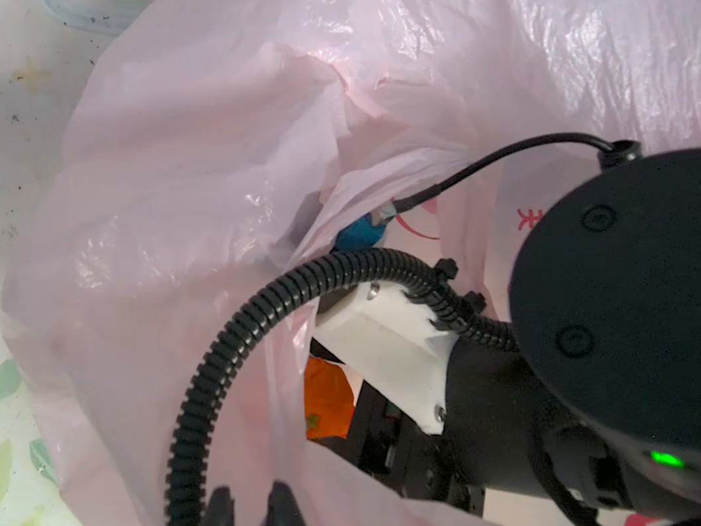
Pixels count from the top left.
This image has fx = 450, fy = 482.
(1) How much distance separates the camera from point (x=172, y=444)?
Solution: 10.2 cm
(2) What's the depth of point (x=514, y=437) in this frame?
Solution: 15.9 cm
(3) Could you estimate how far point (x=601, y=206) is from the camera?
Solution: 12.1 cm
(4) Tell me how far into the scene point (x=457, y=497) sits, measured from the camera.
Solution: 18.4 cm
(5) How long would a straight line from point (x=402, y=328) to point (x=457, y=497) be?
Solution: 6.5 cm
(6) Tell me the distance from the viewpoint to point (x=402, y=328).
Solution: 16.8 cm
(7) Work out how far point (x=411, y=93) is from the camera's viewpoint.
Solution: 22.2 cm
(8) Judge whether point (x=425, y=71) lies more than 10 cm away from the camera.
Solution: yes
